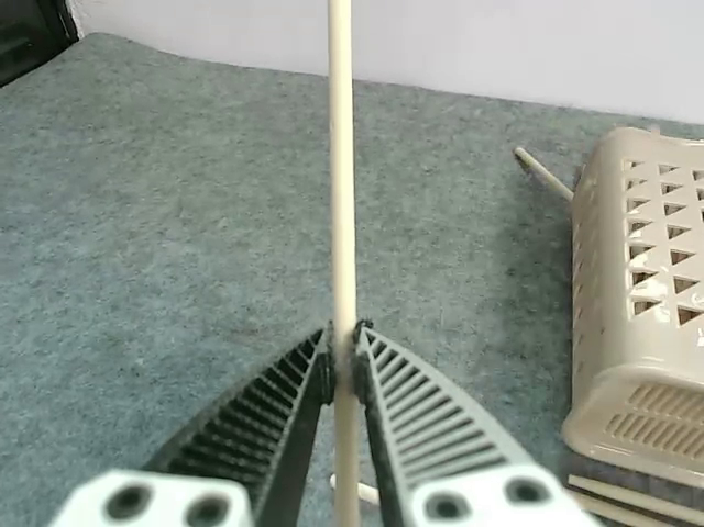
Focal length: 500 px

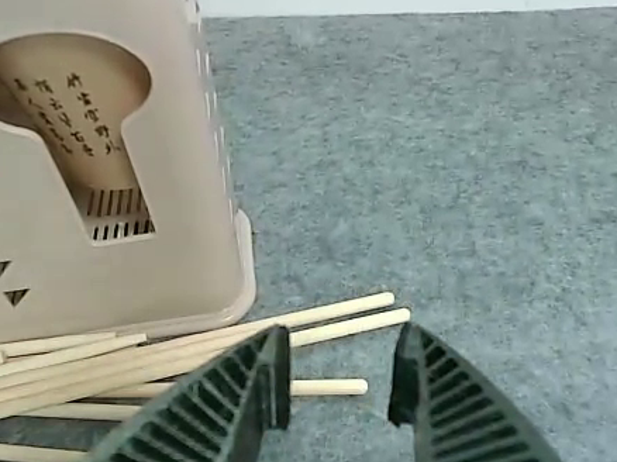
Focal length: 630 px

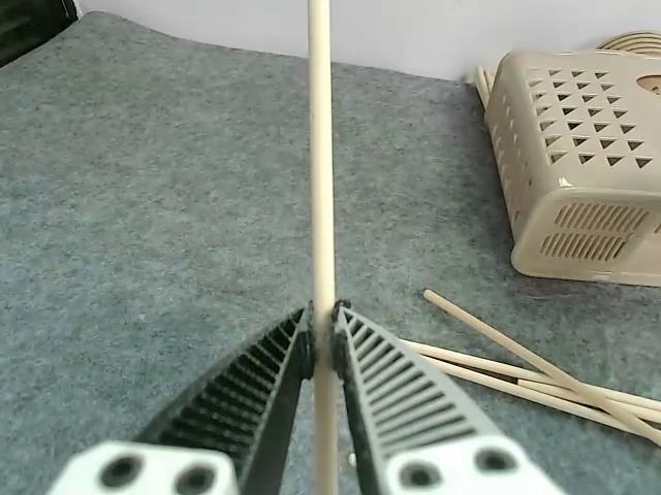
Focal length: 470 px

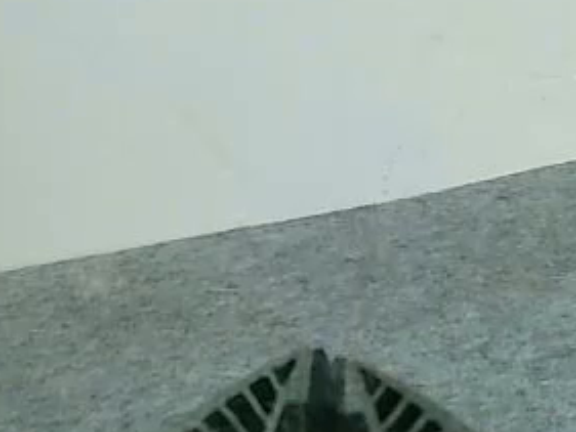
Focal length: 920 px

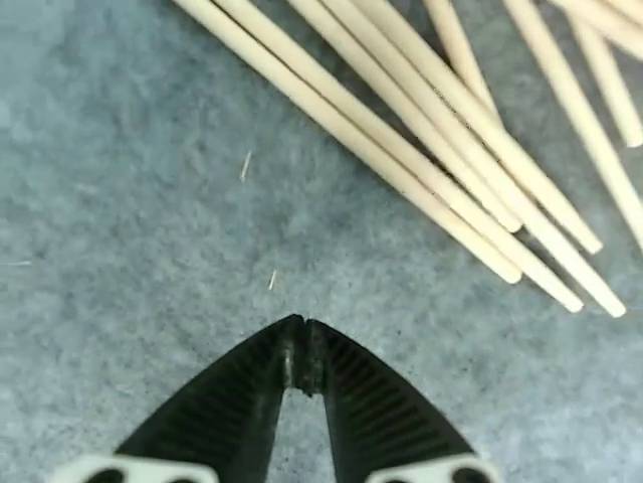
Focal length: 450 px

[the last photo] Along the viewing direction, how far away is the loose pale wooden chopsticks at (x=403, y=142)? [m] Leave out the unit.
0.129
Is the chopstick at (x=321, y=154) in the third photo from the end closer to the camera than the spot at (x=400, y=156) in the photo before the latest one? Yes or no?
yes
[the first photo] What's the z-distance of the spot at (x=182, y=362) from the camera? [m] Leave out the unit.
0.260
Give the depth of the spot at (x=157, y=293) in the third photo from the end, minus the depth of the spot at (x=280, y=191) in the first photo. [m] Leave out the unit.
-0.070
